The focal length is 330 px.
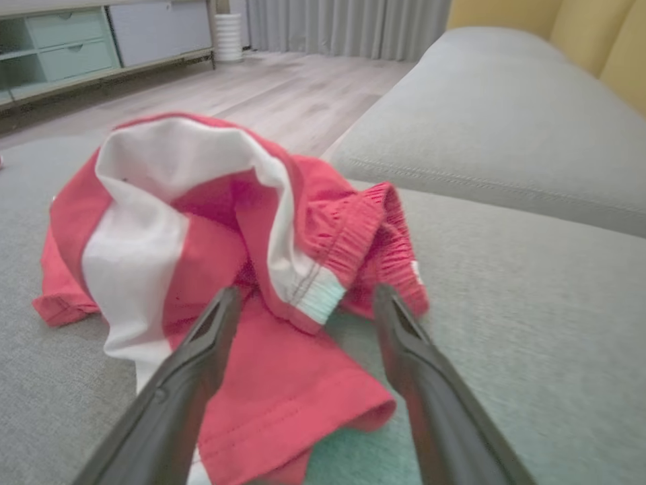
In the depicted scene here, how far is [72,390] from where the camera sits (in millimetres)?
140

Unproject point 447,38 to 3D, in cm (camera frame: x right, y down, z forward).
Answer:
(59.9, -98.8, 170.2)

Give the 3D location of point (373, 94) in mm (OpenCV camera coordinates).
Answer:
(313, -931, 2194)

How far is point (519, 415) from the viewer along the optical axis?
14.0 cm

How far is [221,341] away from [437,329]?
0.13 m

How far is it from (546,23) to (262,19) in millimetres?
2680

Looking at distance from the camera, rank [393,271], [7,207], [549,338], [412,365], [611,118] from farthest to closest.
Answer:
[611,118] > [7,207] > [549,338] > [393,271] > [412,365]

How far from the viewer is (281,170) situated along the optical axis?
120 millimetres

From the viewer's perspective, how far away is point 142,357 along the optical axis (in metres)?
0.13

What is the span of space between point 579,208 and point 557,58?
1.10 m

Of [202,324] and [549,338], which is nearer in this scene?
[202,324]

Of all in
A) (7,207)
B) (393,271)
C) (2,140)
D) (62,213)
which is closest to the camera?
(62,213)

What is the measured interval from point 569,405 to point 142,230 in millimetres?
195

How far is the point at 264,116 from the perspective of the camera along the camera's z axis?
1.81 metres

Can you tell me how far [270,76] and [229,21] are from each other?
783mm

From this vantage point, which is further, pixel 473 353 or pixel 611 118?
pixel 611 118

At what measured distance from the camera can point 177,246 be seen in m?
0.12

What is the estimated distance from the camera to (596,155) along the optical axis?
18.32 inches

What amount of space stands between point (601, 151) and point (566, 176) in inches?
3.80

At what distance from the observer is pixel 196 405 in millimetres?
70

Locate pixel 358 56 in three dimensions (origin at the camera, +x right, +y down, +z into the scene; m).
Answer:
(0.345, -1.835, 3.445)

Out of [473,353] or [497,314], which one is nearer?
[473,353]

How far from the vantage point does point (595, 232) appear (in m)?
0.28
